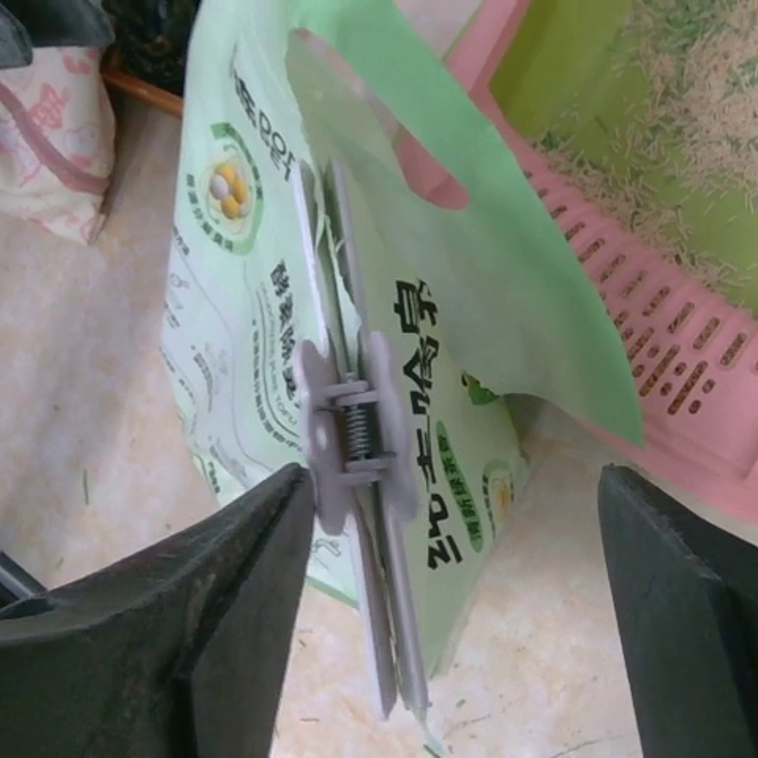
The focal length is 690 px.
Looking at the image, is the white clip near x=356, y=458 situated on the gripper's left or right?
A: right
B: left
B
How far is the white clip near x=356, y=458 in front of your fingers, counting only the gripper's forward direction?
0.005 metres
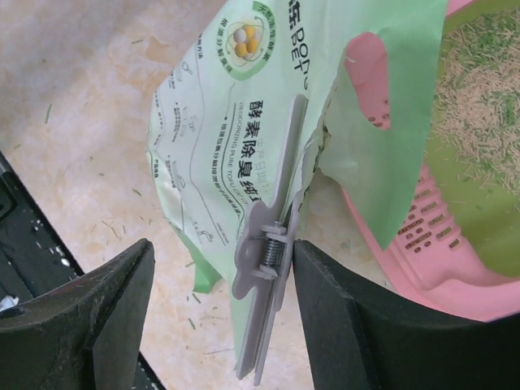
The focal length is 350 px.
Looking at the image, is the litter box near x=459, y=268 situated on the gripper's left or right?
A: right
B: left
A
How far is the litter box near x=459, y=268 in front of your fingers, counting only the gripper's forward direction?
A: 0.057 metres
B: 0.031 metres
A
